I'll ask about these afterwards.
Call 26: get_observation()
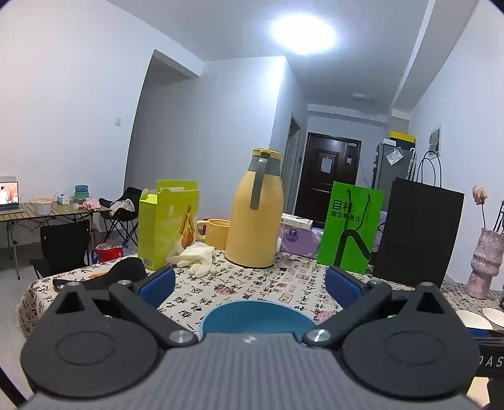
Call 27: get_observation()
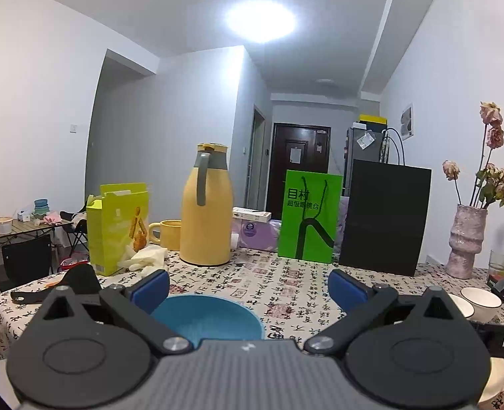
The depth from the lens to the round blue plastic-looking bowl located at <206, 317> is 0.33 metres.
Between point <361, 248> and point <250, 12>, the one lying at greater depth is point <250, 12>.
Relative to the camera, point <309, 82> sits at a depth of 4.14 metres.
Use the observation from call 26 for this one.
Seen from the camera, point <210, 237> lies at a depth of 0.76 metres.
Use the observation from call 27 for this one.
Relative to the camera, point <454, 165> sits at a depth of 0.65 metres.
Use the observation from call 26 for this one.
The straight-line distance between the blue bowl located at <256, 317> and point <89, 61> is 2.86 metres.
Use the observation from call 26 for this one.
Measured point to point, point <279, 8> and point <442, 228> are 2.59 metres apart.
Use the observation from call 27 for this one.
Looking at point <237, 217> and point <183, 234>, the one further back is point <237, 217>.
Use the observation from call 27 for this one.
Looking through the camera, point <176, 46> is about 3.02 metres away.
